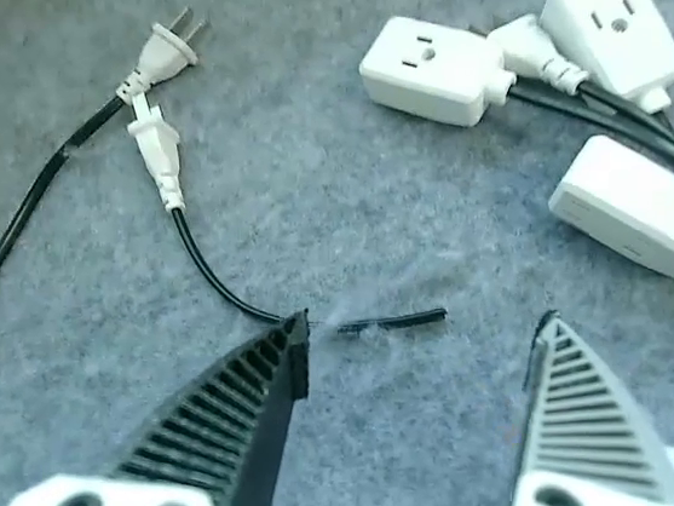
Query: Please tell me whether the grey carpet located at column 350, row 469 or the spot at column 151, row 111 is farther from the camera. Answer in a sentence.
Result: The spot at column 151, row 111 is further away.
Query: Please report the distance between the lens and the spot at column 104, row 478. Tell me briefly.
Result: Looks like 78 millimetres.
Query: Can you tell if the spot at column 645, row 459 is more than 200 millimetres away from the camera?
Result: no
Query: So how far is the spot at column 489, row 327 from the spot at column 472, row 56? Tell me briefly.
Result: About 98 millimetres, straight-line.
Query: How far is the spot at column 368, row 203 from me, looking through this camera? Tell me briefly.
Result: Maybe 219 millimetres.
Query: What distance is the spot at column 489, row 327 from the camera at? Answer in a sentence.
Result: The camera is 191 millimetres from the spot at column 489, row 327.
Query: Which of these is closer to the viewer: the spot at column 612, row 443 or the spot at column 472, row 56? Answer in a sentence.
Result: That would be the spot at column 612, row 443.
